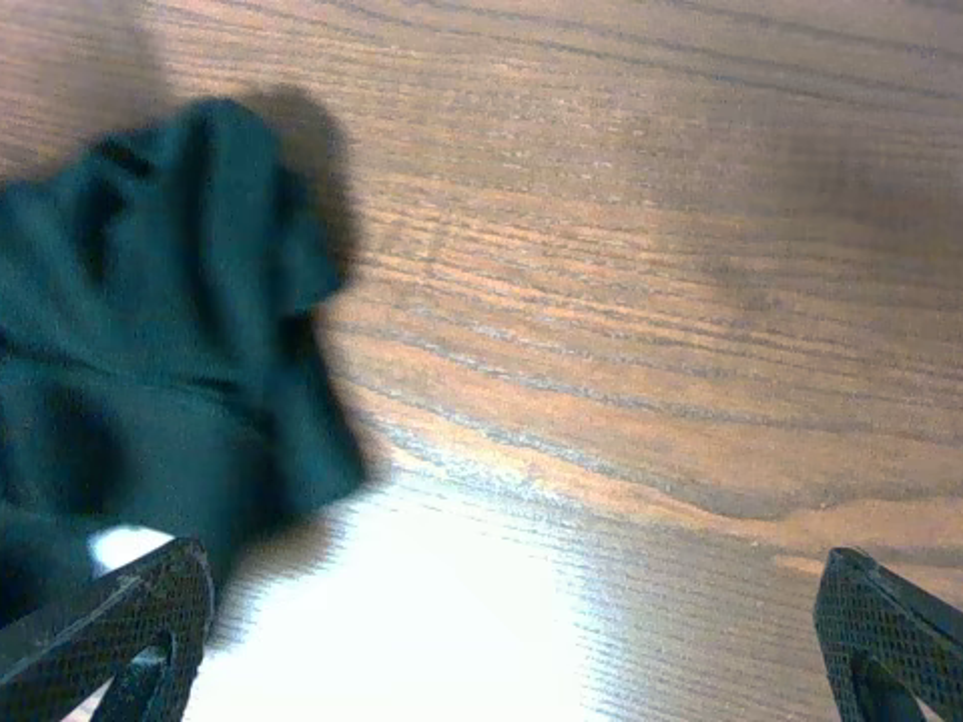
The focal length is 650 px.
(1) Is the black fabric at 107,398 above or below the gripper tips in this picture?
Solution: above
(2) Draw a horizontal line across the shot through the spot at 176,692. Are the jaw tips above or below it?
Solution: above
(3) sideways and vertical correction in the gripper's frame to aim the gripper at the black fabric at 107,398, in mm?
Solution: 194 millimeters left, 73 millimeters down
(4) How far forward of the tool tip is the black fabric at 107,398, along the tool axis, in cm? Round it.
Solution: 20 centimeters
